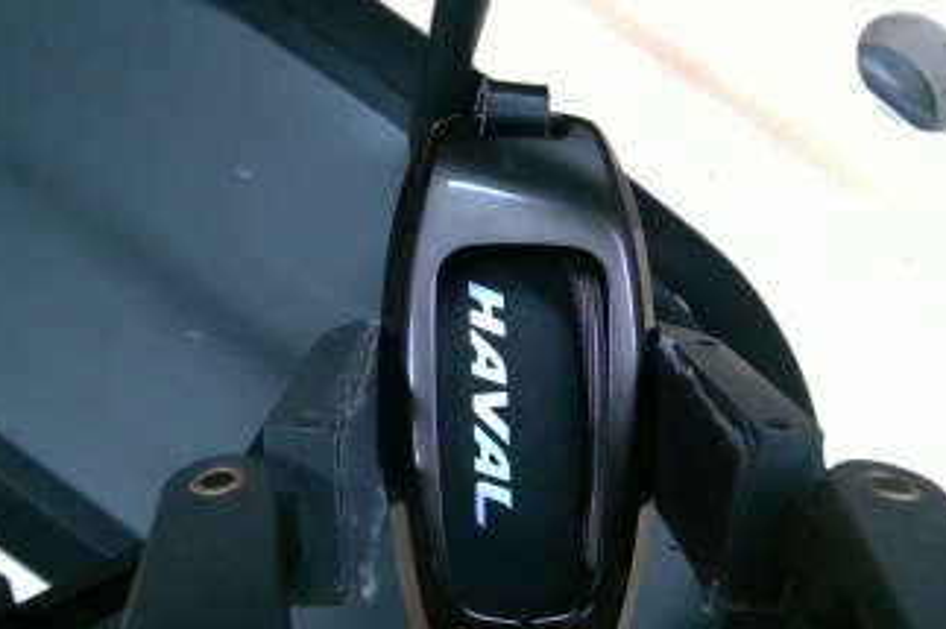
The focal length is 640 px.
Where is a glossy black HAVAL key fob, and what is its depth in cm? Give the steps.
Pixel: (516, 276)
Edges: (381, 391), (636, 395)
Span in pixels = sqrt((636 - 381)^2 + (395 - 391)^2) = 255 px
Real span: about 3.4 cm
Depth = focal length * real span / span in pixels = 640 * 3.4 / 255 = 8.5 cm
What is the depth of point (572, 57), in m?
0.20
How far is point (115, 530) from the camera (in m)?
0.16
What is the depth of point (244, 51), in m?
0.18
